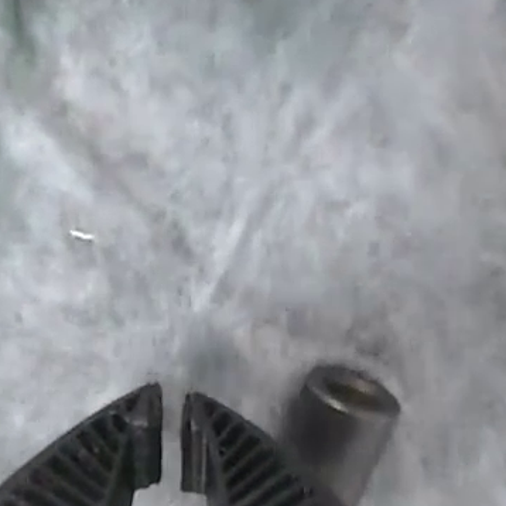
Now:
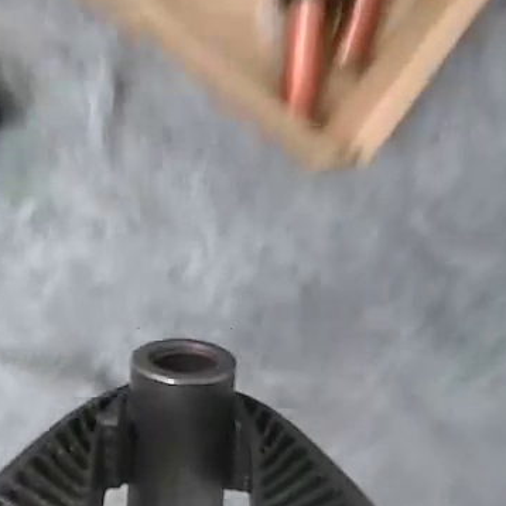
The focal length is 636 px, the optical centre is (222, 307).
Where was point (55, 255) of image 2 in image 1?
[364, 179]
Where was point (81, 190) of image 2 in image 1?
[432, 82]
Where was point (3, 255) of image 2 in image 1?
[287, 163]
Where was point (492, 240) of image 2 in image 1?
out of view
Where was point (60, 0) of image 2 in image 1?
out of view
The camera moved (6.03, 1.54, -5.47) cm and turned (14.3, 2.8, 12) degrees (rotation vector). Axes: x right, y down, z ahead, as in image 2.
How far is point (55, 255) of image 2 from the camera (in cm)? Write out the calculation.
Same point in image 1: (364, 179)
Lens distortion: small
Without the rotation = (364, 179) rotated by (-14.3, -2.8, -12) degrees = (317, 316)
Disparity in x = 317 - 55 = 262 px
Pixels from centre = 317 - 222 = 95 px
Depth = (focal length * move right - pixels from centre * move ahead) / disparity = (636 * 6.03 - 95 * (-5.47)) / 262 = (3835.08 - (-519.65)) / 262 = 4354.73 / 262 = 16.6 cm
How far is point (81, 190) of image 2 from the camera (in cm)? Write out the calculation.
Same point in image 1: (432, 82)
Lens distortion: small
Without the rotation = (432, 82) rotated by (-14.3, -2.8, -12) degrees = (355, 218)
Disparity in x = 355 - 81 = 274 px
Pixels from centre = 355 - 222 = 133 px
Depth = (focal length * move right - pixels from centre * move ahead) / disparity = (636 * 6.03 - 133 * (-5.47)) / 274 = (3835.08 - (-727.51)) / 274 = 4562.59 / 274 = 16.7 cm
